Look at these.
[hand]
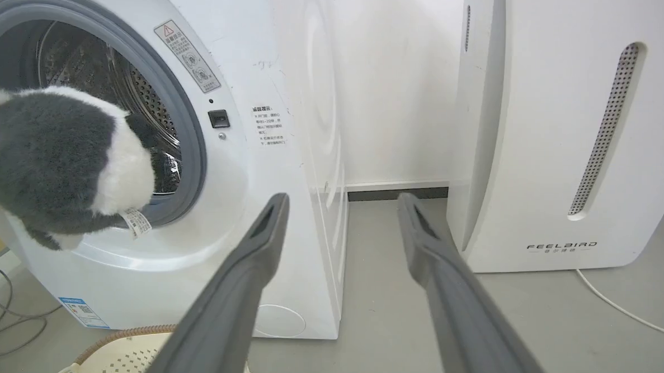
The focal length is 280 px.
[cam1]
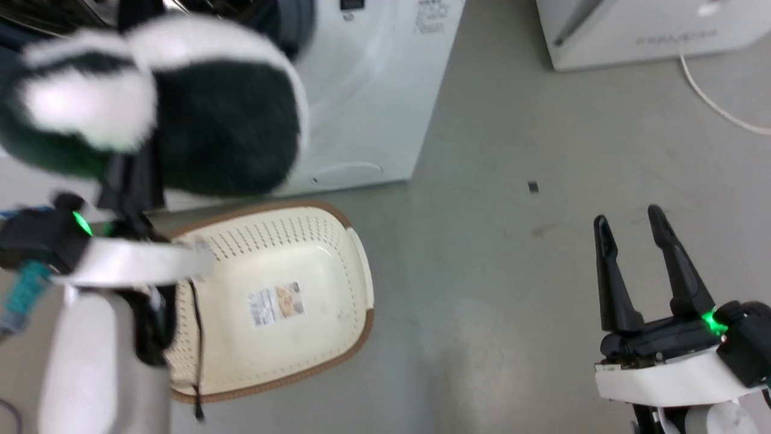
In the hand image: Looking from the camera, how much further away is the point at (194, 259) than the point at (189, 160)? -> Around 8.9 cm, I think.
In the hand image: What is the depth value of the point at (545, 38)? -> I'd say 36.8 cm.
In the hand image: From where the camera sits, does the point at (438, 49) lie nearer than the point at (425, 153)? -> yep
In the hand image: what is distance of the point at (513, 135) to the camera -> That's 44.6 cm.
